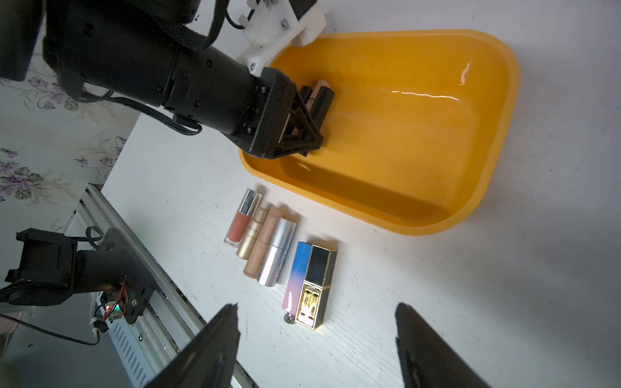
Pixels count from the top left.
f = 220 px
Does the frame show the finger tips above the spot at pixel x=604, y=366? Yes.
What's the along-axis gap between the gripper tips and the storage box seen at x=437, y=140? 16.0 centimeters more.
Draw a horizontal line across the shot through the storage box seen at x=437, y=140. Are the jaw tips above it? No.
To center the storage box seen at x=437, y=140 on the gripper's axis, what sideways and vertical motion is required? Go 12.6 centimeters to the right and 3.3 centimeters up.
